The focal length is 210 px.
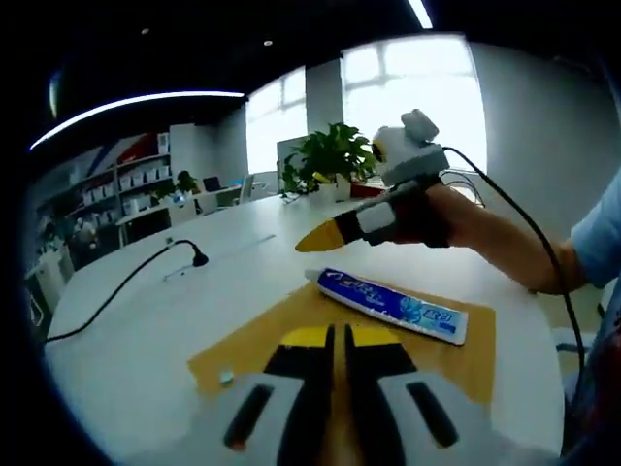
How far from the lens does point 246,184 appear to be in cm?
221.2

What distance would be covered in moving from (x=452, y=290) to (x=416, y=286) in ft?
0.18

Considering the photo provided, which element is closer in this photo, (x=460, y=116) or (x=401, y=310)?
(x=401, y=310)

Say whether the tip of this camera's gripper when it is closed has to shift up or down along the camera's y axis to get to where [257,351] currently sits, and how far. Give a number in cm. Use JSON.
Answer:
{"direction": "down", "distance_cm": 4.2}

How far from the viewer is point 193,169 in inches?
155.49

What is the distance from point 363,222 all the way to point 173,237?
720mm

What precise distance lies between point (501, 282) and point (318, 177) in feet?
2.42

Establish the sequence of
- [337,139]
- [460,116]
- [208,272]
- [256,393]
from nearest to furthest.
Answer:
[256,393] < [208,272] < [337,139] < [460,116]

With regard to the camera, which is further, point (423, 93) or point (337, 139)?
point (423, 93)

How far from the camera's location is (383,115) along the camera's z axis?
6.986 feet

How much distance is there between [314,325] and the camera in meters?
0.17

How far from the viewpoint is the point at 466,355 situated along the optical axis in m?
0.12

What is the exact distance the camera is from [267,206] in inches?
37.24

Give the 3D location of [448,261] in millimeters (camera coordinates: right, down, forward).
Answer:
(208, 41, 324)

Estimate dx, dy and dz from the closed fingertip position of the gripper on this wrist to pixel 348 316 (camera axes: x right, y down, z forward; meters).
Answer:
(0.018, 0.022, 0.058)

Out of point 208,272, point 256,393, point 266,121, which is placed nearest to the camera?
point 256,393

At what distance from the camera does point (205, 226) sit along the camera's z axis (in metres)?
0.67

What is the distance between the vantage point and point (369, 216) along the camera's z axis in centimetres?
17.7

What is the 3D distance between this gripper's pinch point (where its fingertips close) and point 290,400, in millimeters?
75

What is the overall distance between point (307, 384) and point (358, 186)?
1.00 metres

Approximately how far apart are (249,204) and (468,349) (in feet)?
3.76

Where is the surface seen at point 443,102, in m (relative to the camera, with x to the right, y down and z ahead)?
(1.250, -1.527, 1.664)

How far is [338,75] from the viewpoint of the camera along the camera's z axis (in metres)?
2.16

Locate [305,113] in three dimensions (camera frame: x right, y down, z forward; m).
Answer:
(-0.422, -1.925, 2.697)

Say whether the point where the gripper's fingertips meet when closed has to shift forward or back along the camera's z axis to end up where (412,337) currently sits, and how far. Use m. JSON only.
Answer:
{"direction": "forward", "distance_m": 0.024}

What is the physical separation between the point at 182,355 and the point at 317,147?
2.917 feet

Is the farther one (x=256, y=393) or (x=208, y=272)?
(x=208, y=272)
